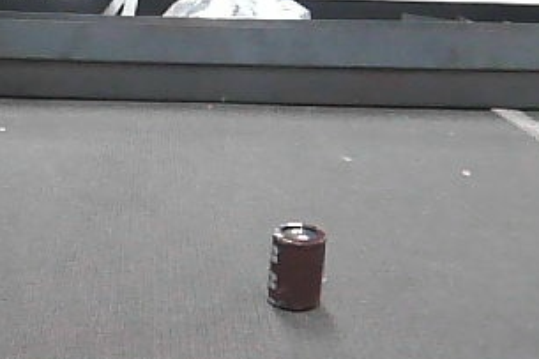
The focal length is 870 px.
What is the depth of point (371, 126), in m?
0.868
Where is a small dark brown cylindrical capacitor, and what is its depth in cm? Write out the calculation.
Location: (299, 267)
Endpoints: (270, 265), (323, 270)
Size in pixels = √((323 − 270)² + (270 − 265)²) = 53 px
True size ≈ 3.2 cm
Depth = focal length × true size / size in pixels = 870 × 3.2 / 53 = 52.5 cm
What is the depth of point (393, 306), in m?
0.513
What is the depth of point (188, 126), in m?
0.848
